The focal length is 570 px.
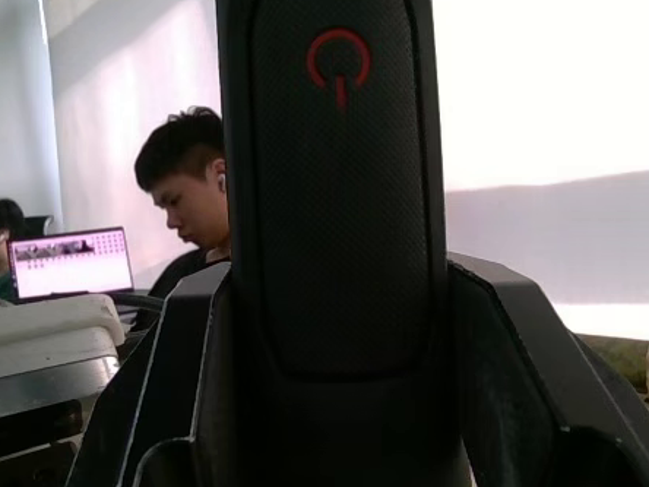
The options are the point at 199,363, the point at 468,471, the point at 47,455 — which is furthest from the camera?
the point at 47,455

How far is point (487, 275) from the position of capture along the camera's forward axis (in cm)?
7.8

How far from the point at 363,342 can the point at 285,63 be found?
3.8 cm

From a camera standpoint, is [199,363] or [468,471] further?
[468,471]

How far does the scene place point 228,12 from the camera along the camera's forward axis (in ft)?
0.250

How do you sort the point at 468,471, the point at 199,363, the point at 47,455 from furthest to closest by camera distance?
the point at 47,455, the point at 468,471, the point at 199,363

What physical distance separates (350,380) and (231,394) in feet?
0.053

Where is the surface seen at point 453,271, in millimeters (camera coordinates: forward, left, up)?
(83, -18, -4)

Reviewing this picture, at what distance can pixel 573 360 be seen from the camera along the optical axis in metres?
0.064

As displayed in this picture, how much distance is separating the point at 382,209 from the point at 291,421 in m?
0.032

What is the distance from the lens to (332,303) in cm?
7.7

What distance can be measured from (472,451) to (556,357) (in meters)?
0.021

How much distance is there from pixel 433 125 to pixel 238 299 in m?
0.036

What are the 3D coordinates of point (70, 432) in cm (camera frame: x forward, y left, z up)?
(16.8, 7.8, -5.8)

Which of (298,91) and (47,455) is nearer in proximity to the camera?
(298,91)

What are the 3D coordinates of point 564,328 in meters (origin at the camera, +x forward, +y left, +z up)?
(0.068, -0.028, -0.010)

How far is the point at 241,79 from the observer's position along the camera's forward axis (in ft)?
0.249

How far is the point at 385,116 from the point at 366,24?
12 mm

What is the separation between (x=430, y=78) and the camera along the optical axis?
3.09 inches

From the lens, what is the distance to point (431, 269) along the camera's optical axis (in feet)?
0.262

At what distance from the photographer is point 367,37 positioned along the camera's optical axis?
74 millimetres

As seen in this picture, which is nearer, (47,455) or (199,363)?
(199,363)

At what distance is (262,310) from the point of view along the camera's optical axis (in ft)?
0.256
